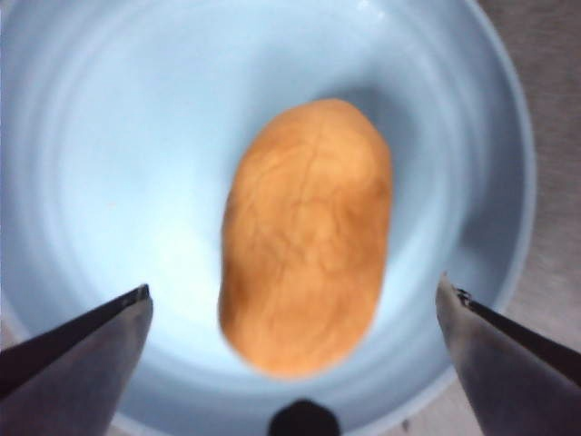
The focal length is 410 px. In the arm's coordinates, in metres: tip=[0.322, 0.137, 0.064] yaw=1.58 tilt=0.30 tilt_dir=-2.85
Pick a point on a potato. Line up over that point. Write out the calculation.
Potato: pixel (309, 236)
Spot straight below the gripper: (301, 314)
Error right in the picture ≈ 0.002 m
Error up in the picture ≈ 0.025 m
Picture right, in the arm's axes = (cos(yaw), sin(yaw)) = (cos(1.58), sin(1.58)) = (-0.009, 1.000)
Picture up, in the arm's axes = (-sin(yaw), cos(yaw)) = (-1.000, -0.009)
Move = error right · picture right + error up · picture up = 0.002 · (-0.009, 1.000) + 0.025 · (-1.000, -0.009) = (-0.025, 0.002) m
Goal = tip + move = (0.322, 0.137) + (-0.025, 0.002) = (0.297, 0.139) m
Distance to move = √((-0.025)² + 0.002²) = 0.025 m
Already lined up (within 0.02 m)? 0.025 ≥ 0.02, so no
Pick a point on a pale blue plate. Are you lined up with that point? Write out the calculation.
Pale blue plate: pixel (109, 136)
Spot straight below the gripper: (301, 314)
Error right in the picture ≈ -0.080 m
Error up in the picture ≈ 0.057 m
Picture right, in the arm's axes = (cos(yaw), sin(yaw)) = (cos(1.58), sin(1.58)) = (-0.009, 1.000)
Picture up, in the arm's axes = (-sin(yaw), cos(yaw)) = (-1.000, -0.009)
Move = error right · picture right + error up · picture up = -0.080 · (-0.009, 1.000) + 0.057 · (-1.000, -0.009) = (-0.056, -0.081) m
Goal = tip + move = (0.322, 0.137) + (-0.056, -0.081) = (0.266, 0.056) m
Distance to move = √((-0.056)² + (-0.081)²) = 0.098 m
Lined up (within 0.02 m)? 0.098 ≥ 0.02, so no
